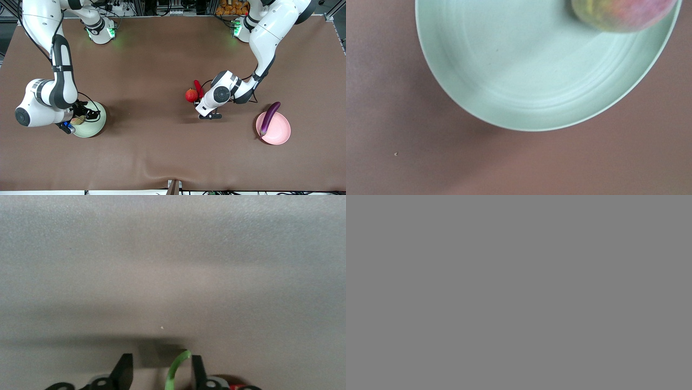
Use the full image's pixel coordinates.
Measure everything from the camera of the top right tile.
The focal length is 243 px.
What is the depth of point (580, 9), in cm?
19.3
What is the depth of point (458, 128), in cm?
30.1
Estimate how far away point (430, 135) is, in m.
0.31
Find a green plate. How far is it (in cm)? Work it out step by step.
Pixel: (498, 56)
Endpoints: (421, 46), (664, 46)
Apparent size = 664 - 421 = 243 px
Actual size ~ 22.8 cm
Depth = focal length * actual size / apparent size = 243 * 22.8 / 243 = 22.8 cm
